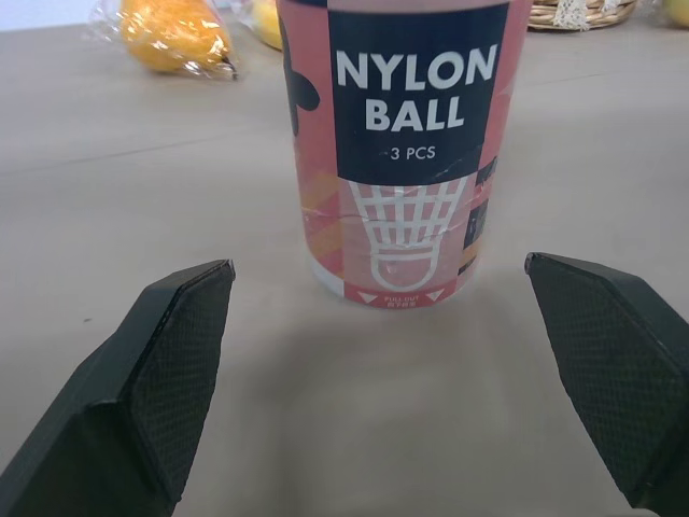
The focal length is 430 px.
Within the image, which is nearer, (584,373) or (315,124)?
(584,373)

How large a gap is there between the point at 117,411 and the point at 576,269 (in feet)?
0.270

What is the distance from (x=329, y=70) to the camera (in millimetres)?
96

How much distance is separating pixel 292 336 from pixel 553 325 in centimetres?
7.9

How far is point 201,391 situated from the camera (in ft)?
0.257

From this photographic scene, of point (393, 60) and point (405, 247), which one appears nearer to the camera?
point (393, 60)

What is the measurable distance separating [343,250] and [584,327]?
2.73 inches

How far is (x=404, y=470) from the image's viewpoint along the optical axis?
103 mm

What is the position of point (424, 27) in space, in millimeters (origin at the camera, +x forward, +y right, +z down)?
(86, 16, -47)

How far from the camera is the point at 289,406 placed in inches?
4.55

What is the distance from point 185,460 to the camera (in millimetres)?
70

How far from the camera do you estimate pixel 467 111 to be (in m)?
0.100

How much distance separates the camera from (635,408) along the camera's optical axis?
65 mm

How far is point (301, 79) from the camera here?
0.338 ft

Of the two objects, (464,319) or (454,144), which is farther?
(464,319)

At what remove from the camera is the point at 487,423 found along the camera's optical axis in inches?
4.36

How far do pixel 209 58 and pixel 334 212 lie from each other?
25.2 centimetres

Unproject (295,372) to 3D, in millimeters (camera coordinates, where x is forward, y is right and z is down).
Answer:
(126, -15, 34)

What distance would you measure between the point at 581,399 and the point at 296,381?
0.242 ft

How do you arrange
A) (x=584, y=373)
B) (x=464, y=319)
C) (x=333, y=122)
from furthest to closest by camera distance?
(x=464, y=319) > (x=333, y=122) > (x=584, y=373)

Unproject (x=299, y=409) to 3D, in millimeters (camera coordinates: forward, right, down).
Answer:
(115, -13, 42)

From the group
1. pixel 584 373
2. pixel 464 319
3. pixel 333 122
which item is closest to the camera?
pixel 584 373
